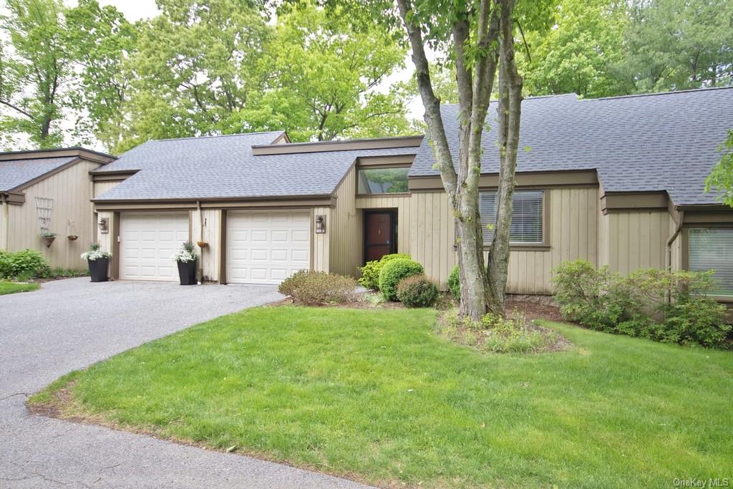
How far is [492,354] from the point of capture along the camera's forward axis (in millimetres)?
5031

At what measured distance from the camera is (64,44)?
24.5m

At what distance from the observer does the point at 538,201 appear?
29.6 feet

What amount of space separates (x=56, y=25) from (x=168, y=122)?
9.08 meters

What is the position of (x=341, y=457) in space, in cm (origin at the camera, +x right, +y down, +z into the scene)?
(-17, 142, 280)

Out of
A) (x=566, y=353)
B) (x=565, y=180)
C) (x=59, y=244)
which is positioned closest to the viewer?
(x=566, y=353)

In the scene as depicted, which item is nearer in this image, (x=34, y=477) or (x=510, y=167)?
(x=34, y=477)

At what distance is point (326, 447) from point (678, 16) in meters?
24.2

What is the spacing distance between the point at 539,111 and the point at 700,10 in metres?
13.7

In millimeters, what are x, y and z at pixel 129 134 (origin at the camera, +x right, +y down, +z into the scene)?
(-15271, -7070, 27062)

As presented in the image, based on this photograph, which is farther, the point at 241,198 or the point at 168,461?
the point at 241,198

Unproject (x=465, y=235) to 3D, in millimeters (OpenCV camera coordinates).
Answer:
(1476, -128, 6242)

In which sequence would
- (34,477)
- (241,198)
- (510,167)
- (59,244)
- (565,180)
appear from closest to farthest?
(34,477) < (510,167) < (565,180) < (241,198) < (59,244)

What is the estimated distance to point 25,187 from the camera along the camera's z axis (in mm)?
12914

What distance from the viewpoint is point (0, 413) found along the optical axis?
142 inches

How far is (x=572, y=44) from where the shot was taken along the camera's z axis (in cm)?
1866

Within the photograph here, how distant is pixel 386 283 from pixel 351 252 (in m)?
3.83

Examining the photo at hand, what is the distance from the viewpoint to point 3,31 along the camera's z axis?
2309 cm

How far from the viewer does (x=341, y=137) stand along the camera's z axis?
2431 centimetres

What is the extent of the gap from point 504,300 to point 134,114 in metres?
27.1

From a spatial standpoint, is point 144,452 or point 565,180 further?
point 565,180

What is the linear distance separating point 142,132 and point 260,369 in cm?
2323

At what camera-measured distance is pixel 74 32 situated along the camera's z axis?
24.3 m
